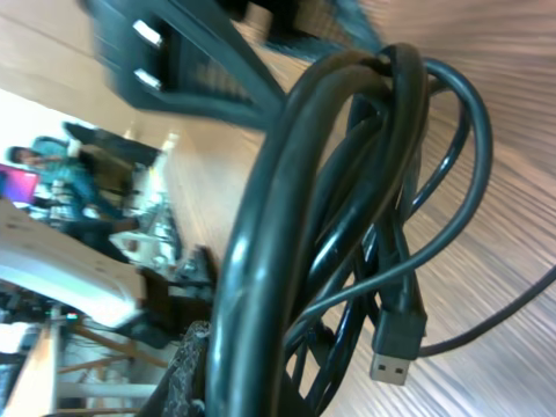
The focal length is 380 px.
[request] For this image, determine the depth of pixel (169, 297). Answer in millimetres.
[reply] around 478 millimetres
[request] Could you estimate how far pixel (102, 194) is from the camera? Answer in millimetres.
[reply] around 3535 millimetres
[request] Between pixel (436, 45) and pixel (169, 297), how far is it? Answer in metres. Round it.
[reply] around 0.42 metres
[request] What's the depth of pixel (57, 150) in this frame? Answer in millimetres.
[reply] around 3347 millimetres
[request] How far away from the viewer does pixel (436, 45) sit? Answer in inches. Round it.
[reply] around 16 inches
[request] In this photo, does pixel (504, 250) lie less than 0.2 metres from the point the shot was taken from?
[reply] no
